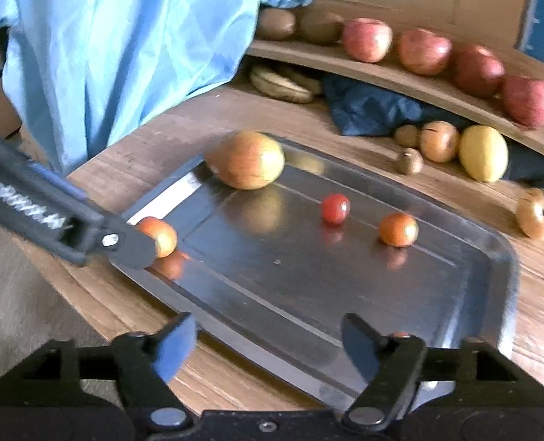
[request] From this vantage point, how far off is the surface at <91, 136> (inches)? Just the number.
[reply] 15
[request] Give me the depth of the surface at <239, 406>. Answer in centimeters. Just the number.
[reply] 17
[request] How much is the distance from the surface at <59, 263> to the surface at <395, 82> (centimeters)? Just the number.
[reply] 38
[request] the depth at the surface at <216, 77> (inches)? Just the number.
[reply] 17
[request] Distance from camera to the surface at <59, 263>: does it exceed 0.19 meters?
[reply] yep
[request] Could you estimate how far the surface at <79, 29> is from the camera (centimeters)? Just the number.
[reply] 27
